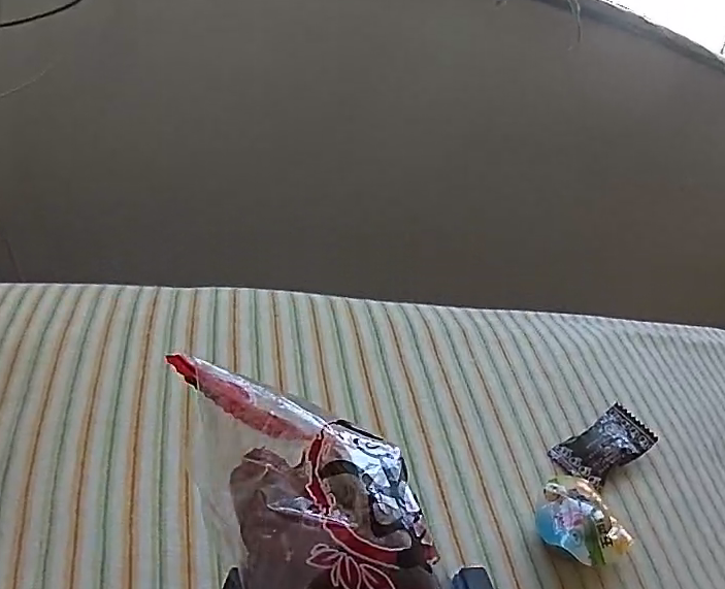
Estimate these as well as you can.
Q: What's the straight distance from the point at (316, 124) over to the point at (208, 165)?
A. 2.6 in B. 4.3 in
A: B.
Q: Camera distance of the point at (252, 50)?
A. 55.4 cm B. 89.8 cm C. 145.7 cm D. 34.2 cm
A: A.
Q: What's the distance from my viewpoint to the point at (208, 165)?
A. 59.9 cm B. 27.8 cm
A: A.
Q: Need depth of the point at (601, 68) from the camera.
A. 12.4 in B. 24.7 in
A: B.
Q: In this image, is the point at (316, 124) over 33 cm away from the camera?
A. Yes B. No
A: A.
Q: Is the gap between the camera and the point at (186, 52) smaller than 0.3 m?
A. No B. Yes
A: A.
